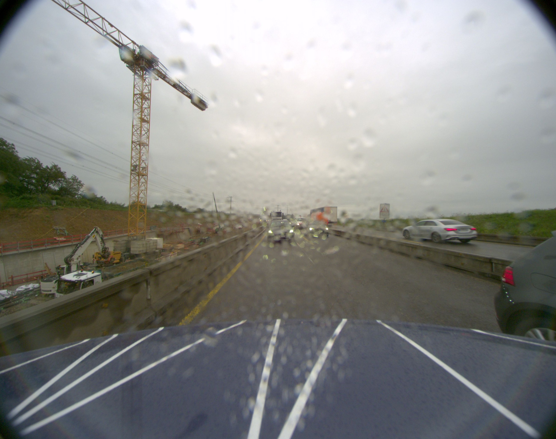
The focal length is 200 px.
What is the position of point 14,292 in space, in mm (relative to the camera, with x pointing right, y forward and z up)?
(-27090, 19958, -7185)

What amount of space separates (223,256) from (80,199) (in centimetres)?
5993

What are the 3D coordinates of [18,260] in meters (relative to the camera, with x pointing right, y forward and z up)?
(-33.73, 25.30, -4.98)

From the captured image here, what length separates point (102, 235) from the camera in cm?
2218

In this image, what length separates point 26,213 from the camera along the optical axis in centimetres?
3611

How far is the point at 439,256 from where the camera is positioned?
633cm

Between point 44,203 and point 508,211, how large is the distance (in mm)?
71496

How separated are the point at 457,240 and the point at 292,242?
892cm

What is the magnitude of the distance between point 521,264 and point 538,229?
2152 cm

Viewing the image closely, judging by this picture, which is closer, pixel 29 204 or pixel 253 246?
pixel 253 246

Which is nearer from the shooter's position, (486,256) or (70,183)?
(486,256)

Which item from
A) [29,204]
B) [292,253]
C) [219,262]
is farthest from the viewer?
[29,204]

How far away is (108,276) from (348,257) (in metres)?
21.6

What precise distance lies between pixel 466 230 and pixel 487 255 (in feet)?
33.7

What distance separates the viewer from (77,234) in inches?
1416

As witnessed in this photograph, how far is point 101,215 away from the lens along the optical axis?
46568 mm

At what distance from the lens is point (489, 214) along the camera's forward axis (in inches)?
810

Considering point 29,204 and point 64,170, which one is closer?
point 29,204

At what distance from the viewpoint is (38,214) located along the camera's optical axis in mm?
34946

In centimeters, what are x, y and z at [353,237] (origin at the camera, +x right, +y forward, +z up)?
(526, 1378, -114)

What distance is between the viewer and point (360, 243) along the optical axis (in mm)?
12521

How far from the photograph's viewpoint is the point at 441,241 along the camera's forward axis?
1117 centimetres

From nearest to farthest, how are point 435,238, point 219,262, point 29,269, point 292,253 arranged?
1. point 219,262
2. point 292,253
3. point 435,238
4. point 29,269
